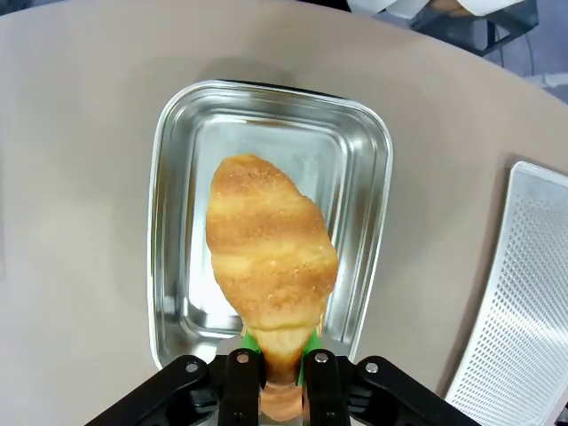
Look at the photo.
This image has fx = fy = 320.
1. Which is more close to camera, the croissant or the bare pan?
It's the croissant.
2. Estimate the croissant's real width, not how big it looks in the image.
I'd put it at 4.4cm.
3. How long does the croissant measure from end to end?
Maybe 7.3cm.
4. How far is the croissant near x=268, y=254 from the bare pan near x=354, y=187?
Straight line: 11.6cm.
